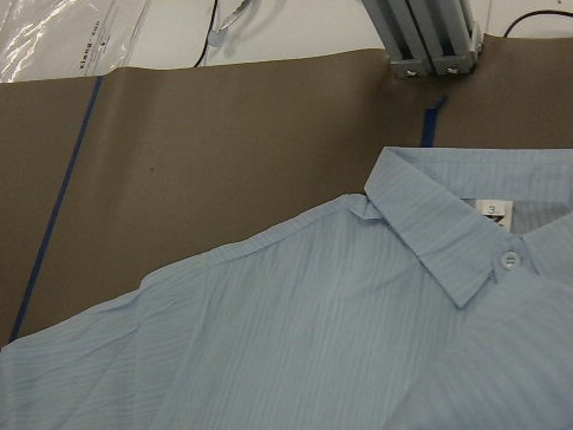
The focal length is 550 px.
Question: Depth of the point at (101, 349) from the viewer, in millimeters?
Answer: 504 mm.

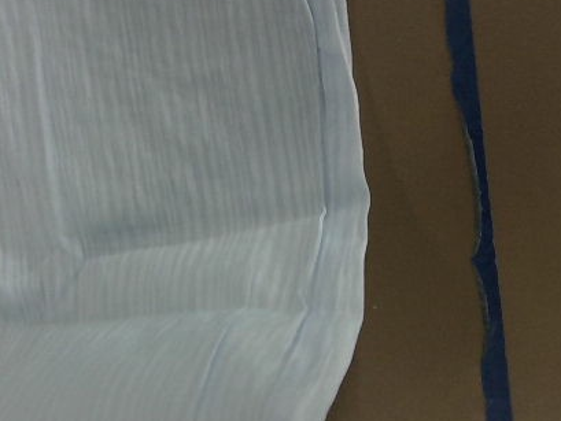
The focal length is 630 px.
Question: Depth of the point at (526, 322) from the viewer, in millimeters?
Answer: 250 mm.

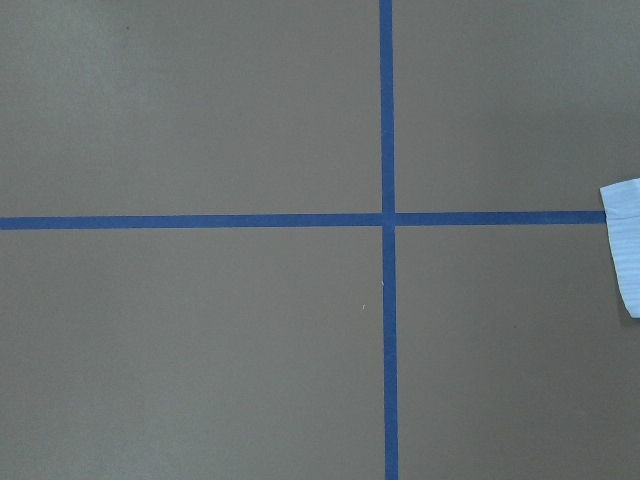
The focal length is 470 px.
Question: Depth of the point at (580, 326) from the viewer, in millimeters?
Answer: 347 mm.

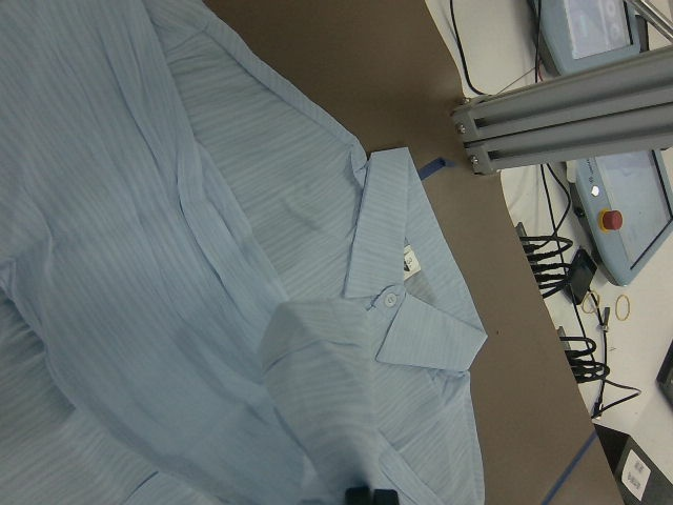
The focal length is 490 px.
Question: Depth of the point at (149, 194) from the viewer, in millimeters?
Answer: 313 mm.

